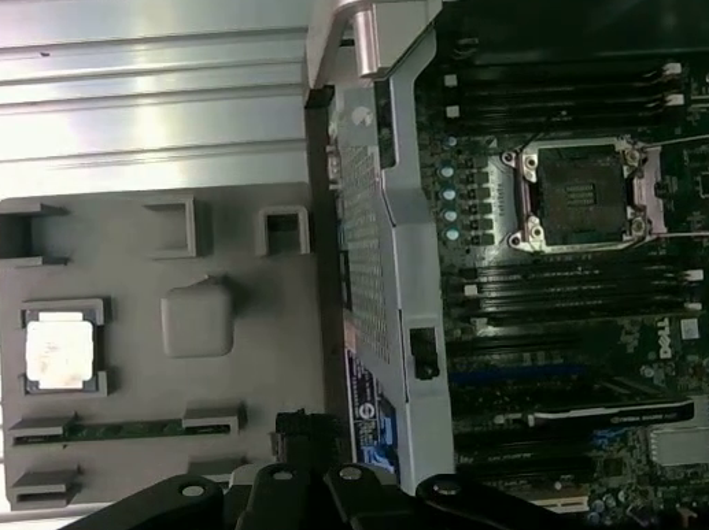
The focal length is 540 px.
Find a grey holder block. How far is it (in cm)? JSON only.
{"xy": [11, 222], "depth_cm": 34.4}
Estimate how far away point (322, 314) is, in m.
0.362
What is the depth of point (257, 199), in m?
0.371
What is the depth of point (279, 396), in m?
0.365
